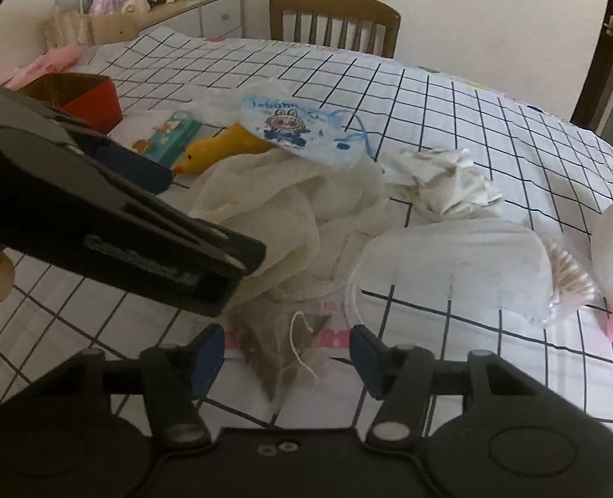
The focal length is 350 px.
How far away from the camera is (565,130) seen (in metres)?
0.404

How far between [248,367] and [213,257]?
0.307ft

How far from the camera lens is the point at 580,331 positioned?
18.9cm

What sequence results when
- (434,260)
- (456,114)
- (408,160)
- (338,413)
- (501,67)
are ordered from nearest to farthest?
1. (338,413)
2. (434,260)
3. (408,160)
4. (456,114)
5. (501,67)

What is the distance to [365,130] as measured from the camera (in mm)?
334

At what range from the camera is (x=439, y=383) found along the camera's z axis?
81 mm

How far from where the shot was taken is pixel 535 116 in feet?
1.364

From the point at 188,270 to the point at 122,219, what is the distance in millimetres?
26

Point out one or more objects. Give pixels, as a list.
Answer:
- brownish mesh pouch [279, 344]

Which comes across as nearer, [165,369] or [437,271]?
[165,369]

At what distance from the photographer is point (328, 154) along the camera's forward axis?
0.228m

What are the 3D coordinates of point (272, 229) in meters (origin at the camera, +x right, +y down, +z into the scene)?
(-0.019, -0.011, 0.192)

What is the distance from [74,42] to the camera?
1.953ft

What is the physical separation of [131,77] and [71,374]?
20.01 inches

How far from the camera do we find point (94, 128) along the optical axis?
0.957ft

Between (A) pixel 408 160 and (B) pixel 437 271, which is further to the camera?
(A) pixel 408 160

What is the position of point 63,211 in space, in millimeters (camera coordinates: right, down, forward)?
(-58, -9, 69)

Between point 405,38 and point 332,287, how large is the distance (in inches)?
44.18
